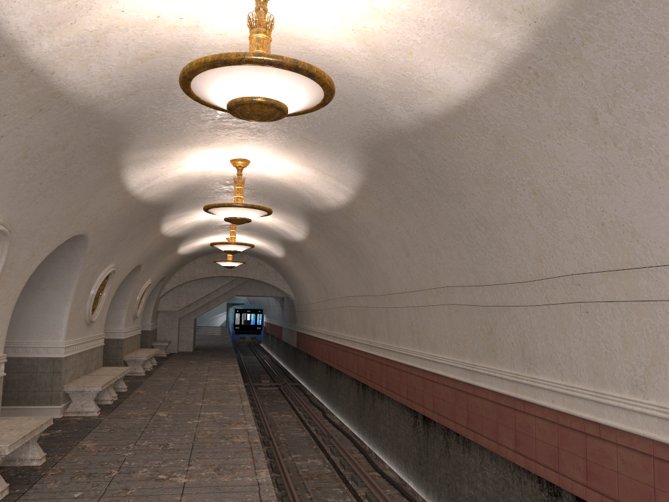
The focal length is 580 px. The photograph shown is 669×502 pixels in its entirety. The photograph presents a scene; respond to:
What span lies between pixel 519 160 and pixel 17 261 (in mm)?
5526

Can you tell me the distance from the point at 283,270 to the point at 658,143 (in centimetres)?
1808

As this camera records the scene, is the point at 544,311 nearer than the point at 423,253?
Yes

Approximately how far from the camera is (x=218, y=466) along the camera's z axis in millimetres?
6748

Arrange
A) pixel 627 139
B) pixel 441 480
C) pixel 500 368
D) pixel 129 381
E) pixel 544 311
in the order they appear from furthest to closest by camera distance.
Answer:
1. pixel 129 381
2. pixel 441 480
3. pixel 500 368
4. pixel 544 311
5. pixel 627 139

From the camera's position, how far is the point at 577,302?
189 inches

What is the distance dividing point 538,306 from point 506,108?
6.83ft

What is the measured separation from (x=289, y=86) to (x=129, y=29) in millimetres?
1497

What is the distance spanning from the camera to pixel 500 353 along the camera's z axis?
20.9 ft

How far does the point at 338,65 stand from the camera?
5.00 meters

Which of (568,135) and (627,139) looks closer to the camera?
(627,139)

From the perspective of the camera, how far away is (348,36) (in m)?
4.49

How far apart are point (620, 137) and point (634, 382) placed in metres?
1.86

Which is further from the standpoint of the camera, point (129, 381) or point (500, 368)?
point (129, 381)

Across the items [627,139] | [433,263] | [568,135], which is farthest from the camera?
[433,263]

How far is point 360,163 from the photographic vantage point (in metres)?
7.20

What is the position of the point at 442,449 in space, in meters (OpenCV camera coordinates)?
(1.53, 2.81, 8.21)

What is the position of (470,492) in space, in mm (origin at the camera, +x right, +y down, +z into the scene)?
(1707, 3025, 7259)

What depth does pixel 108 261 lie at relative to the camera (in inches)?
429

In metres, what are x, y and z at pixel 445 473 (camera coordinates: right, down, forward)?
(1.55, 3.10, 8.08)

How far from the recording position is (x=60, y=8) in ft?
11.9

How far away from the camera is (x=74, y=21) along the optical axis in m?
3.83

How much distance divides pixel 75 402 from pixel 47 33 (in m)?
7.49
